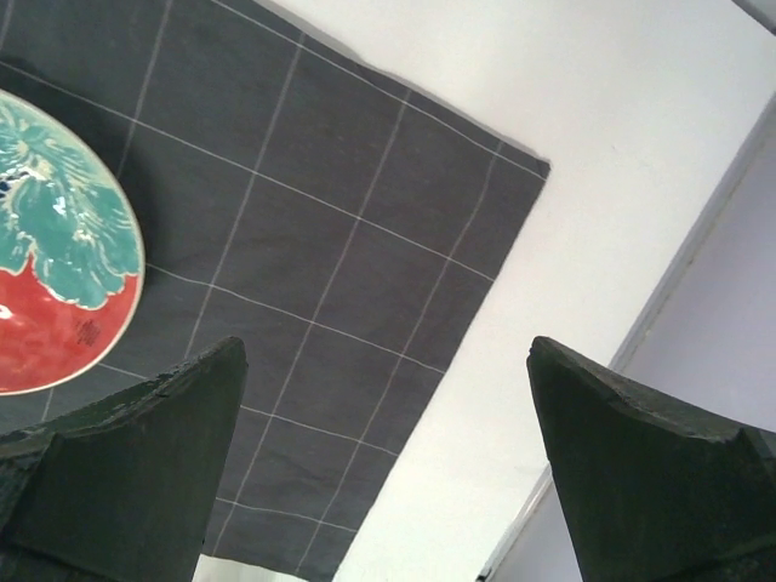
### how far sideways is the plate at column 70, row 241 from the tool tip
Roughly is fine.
Left 23 cm.

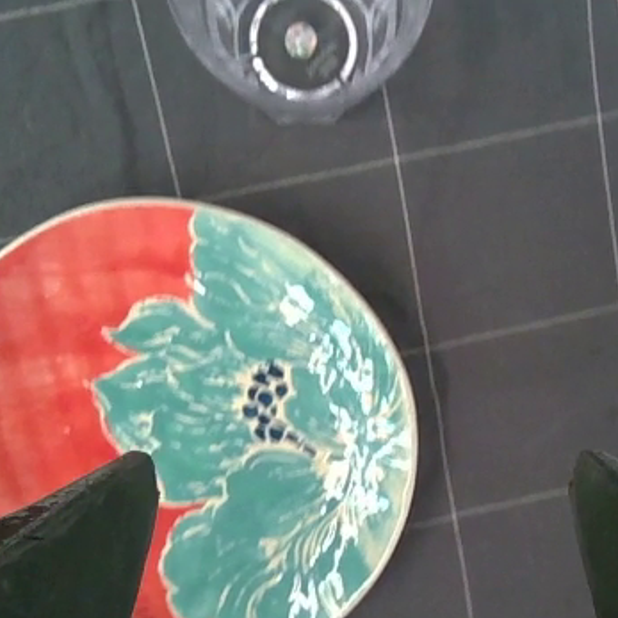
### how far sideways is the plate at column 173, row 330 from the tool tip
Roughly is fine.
Left 8 cm.

